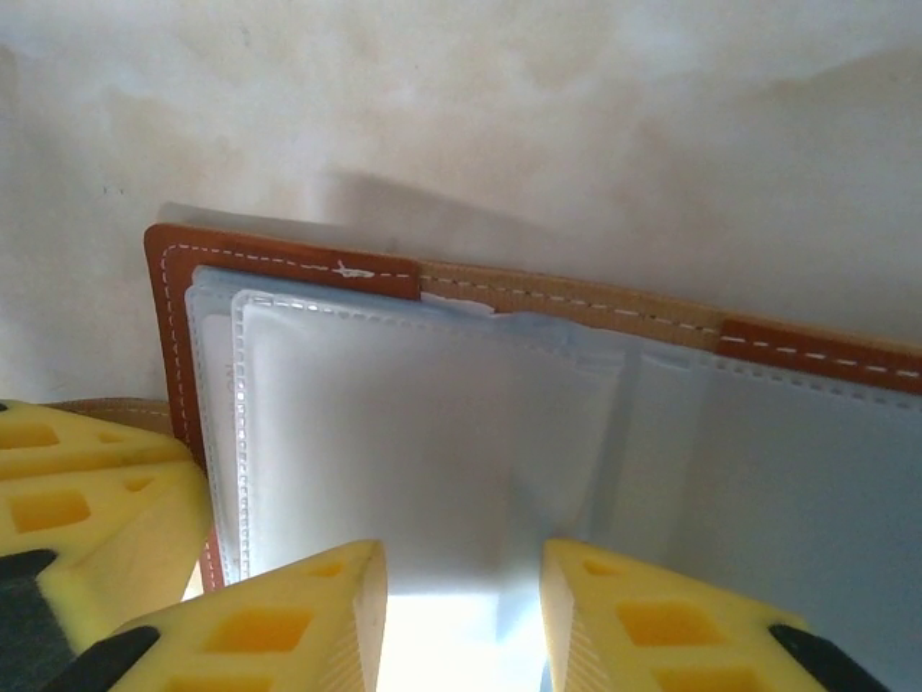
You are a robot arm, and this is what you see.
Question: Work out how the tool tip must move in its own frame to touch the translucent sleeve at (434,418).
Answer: left: 0.5 cm, then up: 2.3 cm, then forward: 0.9 cm

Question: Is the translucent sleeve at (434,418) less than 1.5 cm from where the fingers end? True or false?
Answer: false

